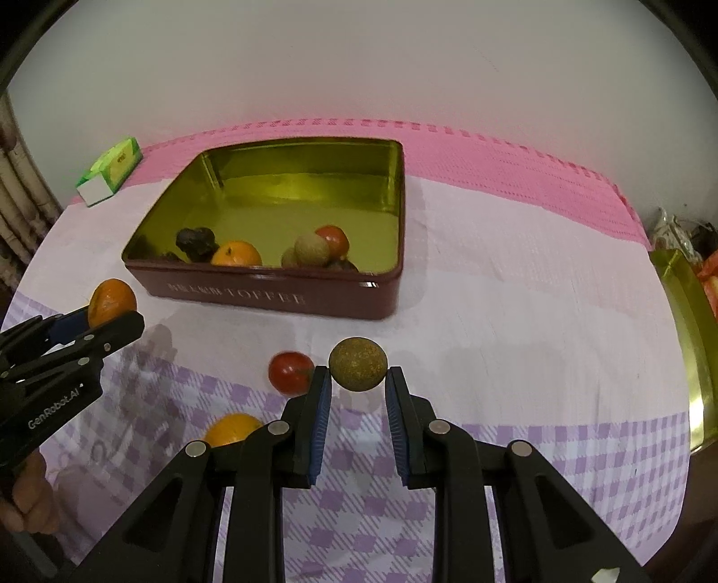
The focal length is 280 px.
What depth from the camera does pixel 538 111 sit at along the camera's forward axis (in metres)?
0.28

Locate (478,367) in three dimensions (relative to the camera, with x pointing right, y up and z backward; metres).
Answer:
(0.083, -0.043, -0.173)

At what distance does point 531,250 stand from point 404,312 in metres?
0.15

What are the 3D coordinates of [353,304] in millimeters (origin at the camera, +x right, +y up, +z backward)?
(-2, 0, -177)

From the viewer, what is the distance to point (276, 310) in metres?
0.20

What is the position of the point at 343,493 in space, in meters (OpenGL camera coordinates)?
(-0.008, -0.111, -0.134)

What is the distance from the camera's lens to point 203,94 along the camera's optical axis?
32.9 centimetres

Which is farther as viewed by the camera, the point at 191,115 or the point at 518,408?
the point at 191,115

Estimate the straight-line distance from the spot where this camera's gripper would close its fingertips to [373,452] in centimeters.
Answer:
5.6

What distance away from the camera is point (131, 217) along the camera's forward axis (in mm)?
277

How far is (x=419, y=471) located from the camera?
0.213 ft

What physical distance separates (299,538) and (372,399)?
4.05 inches

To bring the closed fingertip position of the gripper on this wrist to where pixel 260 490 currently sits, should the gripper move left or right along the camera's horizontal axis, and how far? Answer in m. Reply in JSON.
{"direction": "left", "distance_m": 0.024}

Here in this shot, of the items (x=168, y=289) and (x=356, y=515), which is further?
(x=168, y=289)

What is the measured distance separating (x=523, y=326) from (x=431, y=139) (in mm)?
285

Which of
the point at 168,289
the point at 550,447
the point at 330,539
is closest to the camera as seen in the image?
the point at 330,539

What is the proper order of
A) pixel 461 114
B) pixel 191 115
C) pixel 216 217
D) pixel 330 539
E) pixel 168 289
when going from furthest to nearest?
1. pixel 191 115
2. pixel 461 114
3. pixel 216 217
4. pixel 168 289
5. pixel 330 539

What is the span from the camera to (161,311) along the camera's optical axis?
7.87 inches

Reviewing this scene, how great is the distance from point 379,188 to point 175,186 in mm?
220

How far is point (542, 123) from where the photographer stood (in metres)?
0.29

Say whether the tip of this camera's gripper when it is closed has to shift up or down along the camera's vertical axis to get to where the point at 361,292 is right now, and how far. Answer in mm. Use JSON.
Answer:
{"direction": "up", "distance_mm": 43}

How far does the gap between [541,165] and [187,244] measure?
1.504ft

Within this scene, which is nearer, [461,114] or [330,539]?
[330,539]

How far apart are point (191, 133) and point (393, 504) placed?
630 mm

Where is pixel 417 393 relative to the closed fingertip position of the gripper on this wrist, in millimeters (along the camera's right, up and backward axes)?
(37, -20, -37)

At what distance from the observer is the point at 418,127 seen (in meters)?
0.34

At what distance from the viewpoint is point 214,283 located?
0.576 feet
